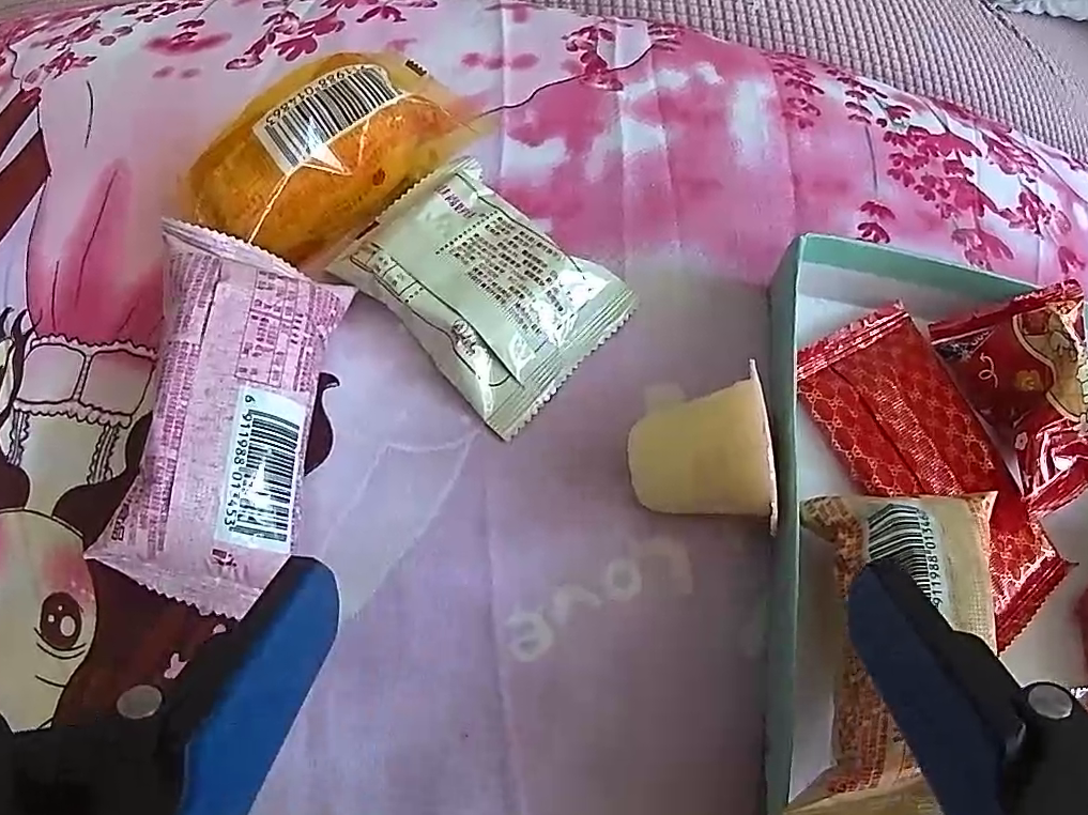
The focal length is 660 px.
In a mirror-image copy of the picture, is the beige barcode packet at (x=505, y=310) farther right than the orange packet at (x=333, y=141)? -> No.
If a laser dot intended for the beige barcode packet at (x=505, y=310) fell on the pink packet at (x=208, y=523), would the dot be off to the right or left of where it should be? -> Left.
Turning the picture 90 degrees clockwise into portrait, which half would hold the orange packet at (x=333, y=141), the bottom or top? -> Top.
